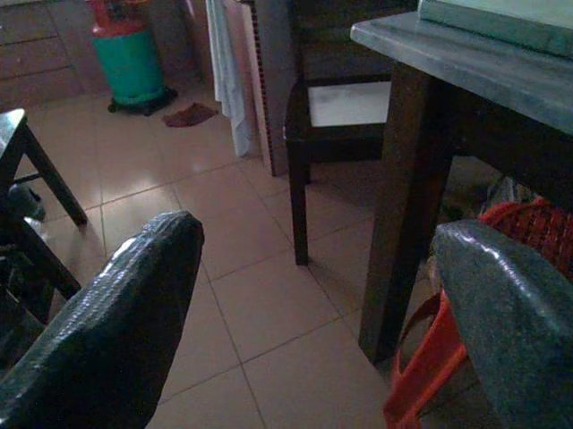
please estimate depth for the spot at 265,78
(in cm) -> 115.9 centimetres
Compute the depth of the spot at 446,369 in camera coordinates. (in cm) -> 50.2 centimetres
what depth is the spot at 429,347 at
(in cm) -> 53.9 centimetres
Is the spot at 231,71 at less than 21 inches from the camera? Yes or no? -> no
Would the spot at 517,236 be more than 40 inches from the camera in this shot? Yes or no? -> no
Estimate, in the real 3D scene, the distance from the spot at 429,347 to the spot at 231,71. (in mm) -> 1083 millimetres
